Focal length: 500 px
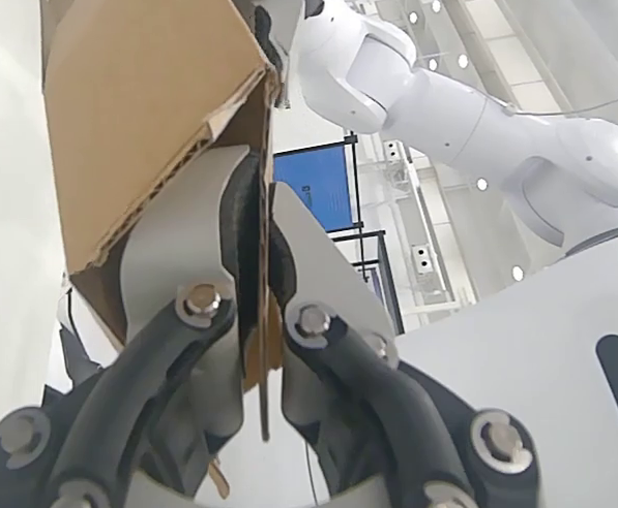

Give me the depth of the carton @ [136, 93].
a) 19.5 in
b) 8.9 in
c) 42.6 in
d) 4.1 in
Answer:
d)
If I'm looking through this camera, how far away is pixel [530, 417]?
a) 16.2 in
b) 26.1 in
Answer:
a)
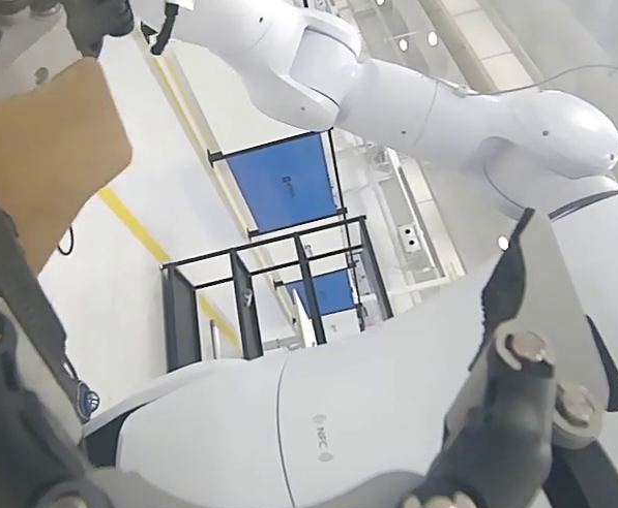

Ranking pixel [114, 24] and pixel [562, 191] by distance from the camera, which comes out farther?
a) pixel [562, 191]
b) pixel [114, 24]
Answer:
a)
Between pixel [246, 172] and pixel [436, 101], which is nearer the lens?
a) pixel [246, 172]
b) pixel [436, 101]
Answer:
b)
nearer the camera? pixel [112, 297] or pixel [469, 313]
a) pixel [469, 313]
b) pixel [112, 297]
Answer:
a)
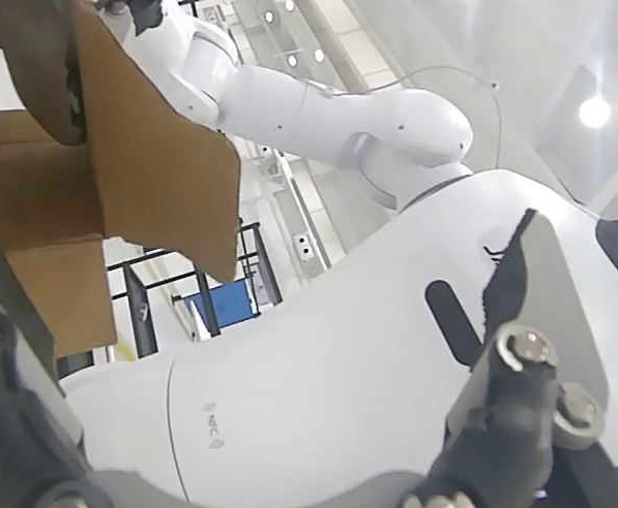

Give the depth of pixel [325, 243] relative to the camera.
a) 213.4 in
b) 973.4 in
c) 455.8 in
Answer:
a)
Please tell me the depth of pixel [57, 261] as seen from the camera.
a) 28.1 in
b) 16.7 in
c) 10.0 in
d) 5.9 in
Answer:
d)
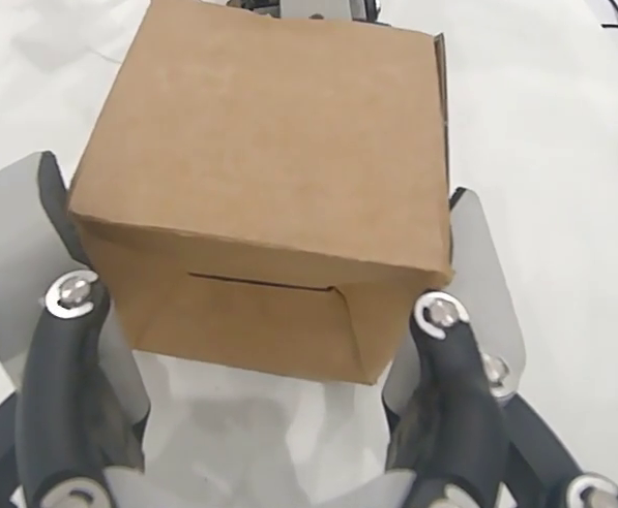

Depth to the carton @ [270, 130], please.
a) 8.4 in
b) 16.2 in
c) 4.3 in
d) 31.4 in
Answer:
c)
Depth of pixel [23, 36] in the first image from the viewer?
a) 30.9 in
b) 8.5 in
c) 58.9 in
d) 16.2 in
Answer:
d)
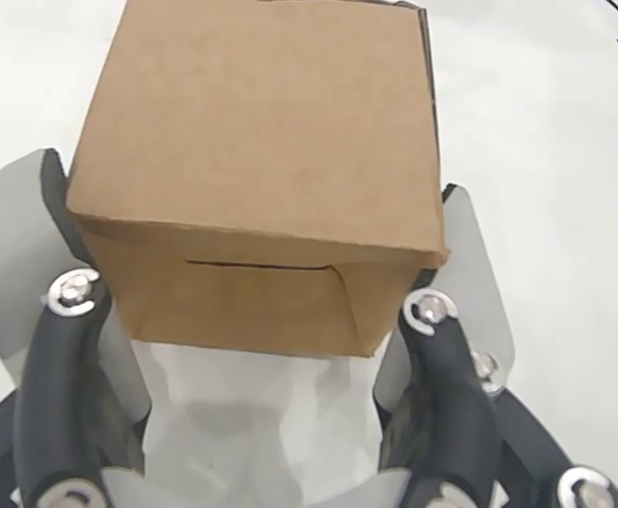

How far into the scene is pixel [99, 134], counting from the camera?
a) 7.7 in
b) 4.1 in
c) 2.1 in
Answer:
b)
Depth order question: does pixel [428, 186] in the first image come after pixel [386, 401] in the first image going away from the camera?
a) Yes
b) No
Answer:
a)
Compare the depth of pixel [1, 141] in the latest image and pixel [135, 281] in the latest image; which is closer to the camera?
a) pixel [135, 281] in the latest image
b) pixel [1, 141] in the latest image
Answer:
a)
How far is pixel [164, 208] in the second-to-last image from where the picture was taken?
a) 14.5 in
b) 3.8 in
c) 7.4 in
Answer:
b)
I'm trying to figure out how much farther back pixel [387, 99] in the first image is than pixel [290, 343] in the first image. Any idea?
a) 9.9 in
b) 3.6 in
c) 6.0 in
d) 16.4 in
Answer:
d)
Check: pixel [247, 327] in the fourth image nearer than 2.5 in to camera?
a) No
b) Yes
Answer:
a)
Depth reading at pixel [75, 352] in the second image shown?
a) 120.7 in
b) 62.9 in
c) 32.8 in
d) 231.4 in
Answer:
b)
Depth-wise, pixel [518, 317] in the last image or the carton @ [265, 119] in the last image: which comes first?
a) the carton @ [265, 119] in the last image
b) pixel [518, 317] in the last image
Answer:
a)
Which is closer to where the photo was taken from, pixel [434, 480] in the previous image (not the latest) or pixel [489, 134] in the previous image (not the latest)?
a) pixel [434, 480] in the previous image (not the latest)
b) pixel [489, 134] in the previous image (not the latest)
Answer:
a)
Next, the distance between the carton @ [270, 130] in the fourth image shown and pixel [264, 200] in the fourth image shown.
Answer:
0.7 in
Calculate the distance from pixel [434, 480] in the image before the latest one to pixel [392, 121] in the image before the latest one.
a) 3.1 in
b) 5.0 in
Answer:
a)
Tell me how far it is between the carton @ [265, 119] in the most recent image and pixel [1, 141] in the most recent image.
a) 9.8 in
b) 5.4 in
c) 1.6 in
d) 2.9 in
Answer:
b)
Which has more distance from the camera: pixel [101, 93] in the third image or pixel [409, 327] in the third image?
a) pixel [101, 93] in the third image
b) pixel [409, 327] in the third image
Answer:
b)
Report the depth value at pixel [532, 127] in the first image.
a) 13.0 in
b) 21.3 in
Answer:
b)
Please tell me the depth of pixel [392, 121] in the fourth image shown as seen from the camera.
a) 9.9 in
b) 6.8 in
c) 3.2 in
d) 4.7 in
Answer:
d)
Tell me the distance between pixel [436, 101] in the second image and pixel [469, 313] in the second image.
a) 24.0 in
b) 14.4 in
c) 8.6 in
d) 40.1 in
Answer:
c)
